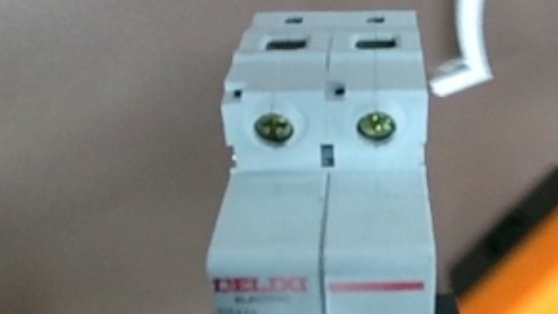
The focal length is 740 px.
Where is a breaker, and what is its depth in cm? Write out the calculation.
Position in the image: (324, 248)
Edge pixels: (212, 242), (433, 242)
Span in pixels = 433 - 212 = 221 px
Real span ≈ 3.5 cm
Distance from the camera = focal length · real span / span in pixels = 740 · 3.5 / 221 = 11.7 cm
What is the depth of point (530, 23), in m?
0.286
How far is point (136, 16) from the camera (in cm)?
29.0
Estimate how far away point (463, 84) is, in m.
0.276
